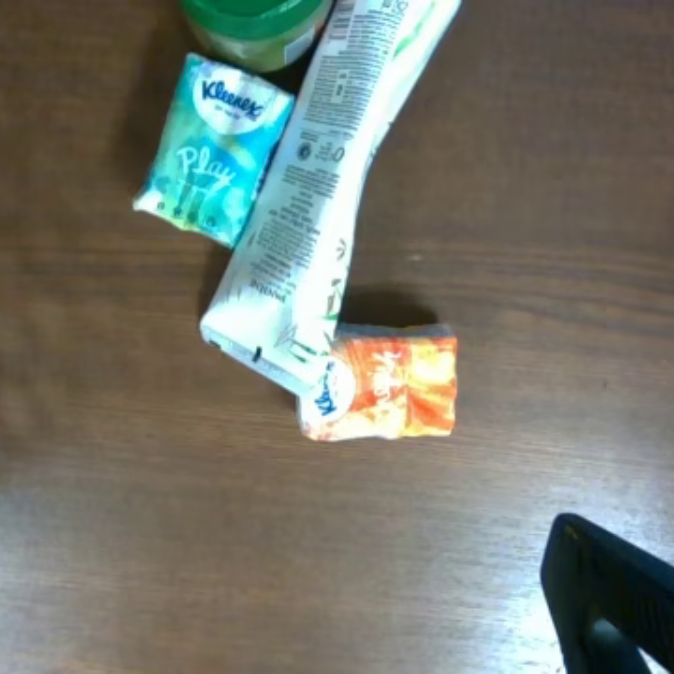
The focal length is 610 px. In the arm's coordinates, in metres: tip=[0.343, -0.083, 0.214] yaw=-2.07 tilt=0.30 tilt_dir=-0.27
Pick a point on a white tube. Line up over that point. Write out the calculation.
White tube: pixel (270, 319)
Where the gripper would land: (275, 346)
Offset right in the image ≈ -0.002 m
Offset up in the image ≈ 0.012 m
Image right, in the arm's axes = (cos(yaw), sin(yaw)) = (cos(-2.07), sin(-2.07)) = (-0.479, -0.878)
Image up, in the arm's axes = (-sin(yaw), cos(yaw)) = (0.878, -0.479)
Move = offset right · image right + offset up · image up = -0.002 · (-0.479, -0.878) + 0.012 · (0.878, -0.479) = (0.011, -0.004) m
Target = tip + move = (0.343, -0.083) + (0.011, -0.004) = (0.354, -0.087) m
Length of the move = √(0.011² + (-0.004)²) = 0.012 m
Already lined up (within 0.02 m)? 0.012 < 0.02, so yes
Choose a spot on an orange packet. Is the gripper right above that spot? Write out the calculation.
Orange packet: pixel (382, 395)
Where the gripper would land: (275, 346)
Offset right in the image ≈ 0.052 m
Offset up in the image ≈ -0.024 m
Image right, in the arm's axes = (cos(yaw), sin(yaw)) = (cos(-2.07), sin(-2.07)) = (-0.479, -0.878)
Image up, in the arm's axes = (-sin(yaw), cos(yaw)) = (0.878, -0.479)
Move = offset right · image right + offset up · image up = 0.052 · (-0.479, -0.878) + (-0.024) · (0.878, -0.479) = (-0.046, -0.034) m
Target = tip + move = (0.343, -0.083) + (-0.046, -0.034) = (0.297, -0.117) m
Length of the move = √((-0.046)² + (-0.034)²) = 0.057 m
Lined up (within 0.02 m)? 0.057 ≥ 0.02, so no
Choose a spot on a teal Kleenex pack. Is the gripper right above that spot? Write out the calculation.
Teal Kleenex pack: pixel (229, 113)
Where the gripper would land: (275, 346)
Offset right in the image ≈ -0.022 m
Offset up in the image ≈ 0.104 m
Image right, in the arm's axes = (cos(yaw), sin(yaw)) = (cos(-2.07), sin(-2.07)) = (-0.479, -0.878)
Image up, in the arm's axes = (-sin(yaw), cos(yaw)) = (0.878, -0.479)
Move = offset right · image right + offset up · image up = -0.022 · (-0.479, -0.878) + 0.104 · (0.878, -0.479) = (0.102, -0.030) m
Target = tip + move = (0.343, -0.083) + (0.102, -0.030) = (0.445, -0.113) m
Length of the move = √(0.102² + (-0.030)²) = 0.106 m
Lined up (within 0.02 m)? 0.106 ≥ 0.02, so no
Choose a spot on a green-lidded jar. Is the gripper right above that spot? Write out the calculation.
Green-lidded jar: pixel (257, 30)
Where the gripper would land: (275, 346)
Offset right in the image ≈ -0.008 m
Offset up in the image ≈ 0.125 m
Image right, in the arm's axes = (cos(yaw), sin(yaw)) = (cos(-2.07), sin(-2.07)) = (-0.479, -0.878)
Image up, in the arm's axes = (-sin(yaw), cos(yaw)) = (0.878, -0.479)
Move = offset right · image right + offset up · image up = -0.008 · (-0.479, -0.878) + 0.125 · (0.878, -0.479) = (0.114, -0.053) m
Target = tip + move = (0.343, -0.083) + (0.114, -0.053) = (0.457, -0.136) m
Length of the move = √(0.114² + (-0.053)²) = 0.126 m
Lined up (within 0.02 m)? 0.126 ≥ 0.02, so no
